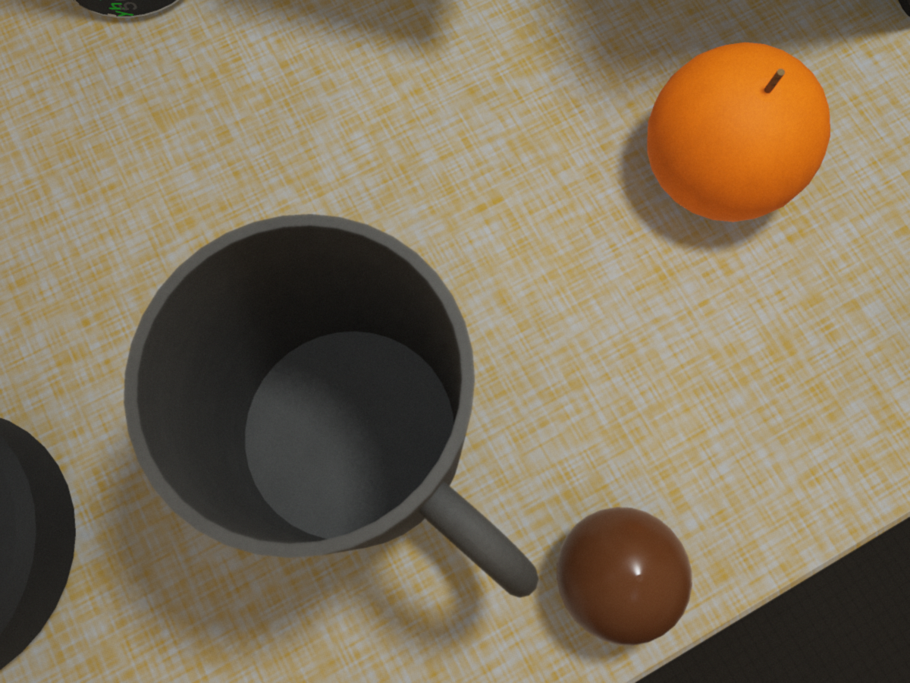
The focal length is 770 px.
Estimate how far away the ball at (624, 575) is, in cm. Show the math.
True span ≈ 4.1 cm
Endpoints: (571, 616), (675, 536)
Apparent span = sqrt((675 - 571)^2 + (616 - 536)^2) = 131 px
Depth = focal length * true span / apparent span = 770 * 4.1 / 131 = 24.1 cm
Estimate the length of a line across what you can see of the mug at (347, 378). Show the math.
True span ≈ 7.8 cm
Endpoints: (318, 555), (372, 227)
Apparent span = sqrt((372 - 318)^2 + (555 - 227)^2) = 332 px
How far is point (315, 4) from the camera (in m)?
0.32
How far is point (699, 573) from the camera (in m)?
0.27
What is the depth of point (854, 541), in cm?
27.4
